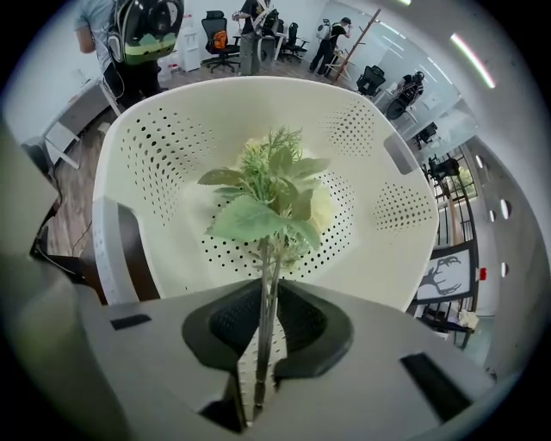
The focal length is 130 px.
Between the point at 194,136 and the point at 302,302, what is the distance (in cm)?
18.8

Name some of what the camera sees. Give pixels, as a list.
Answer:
- thin flower stems (267,267)
- leafy heads (270,194)

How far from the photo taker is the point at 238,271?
0.175 metres

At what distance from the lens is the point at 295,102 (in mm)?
139

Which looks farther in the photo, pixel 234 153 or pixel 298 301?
pixel 234 153

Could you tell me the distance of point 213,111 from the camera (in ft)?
0.349

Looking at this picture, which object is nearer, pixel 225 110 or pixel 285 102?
pixel 225 110

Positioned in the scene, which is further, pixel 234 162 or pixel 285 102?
pixel 234 162

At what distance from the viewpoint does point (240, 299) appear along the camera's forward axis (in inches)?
2.92

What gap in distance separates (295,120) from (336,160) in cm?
13.6

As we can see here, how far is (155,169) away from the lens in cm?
11.2

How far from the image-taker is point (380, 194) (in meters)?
0.210

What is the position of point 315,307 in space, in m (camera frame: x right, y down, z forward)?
(0.024, 0.052, 0.064)

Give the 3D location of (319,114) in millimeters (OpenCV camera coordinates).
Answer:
(77, -168, 176)

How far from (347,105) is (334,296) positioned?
0.282m

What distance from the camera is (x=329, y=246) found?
0.710 ft

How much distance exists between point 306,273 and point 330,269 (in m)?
0.044

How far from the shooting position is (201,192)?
0.188 metres
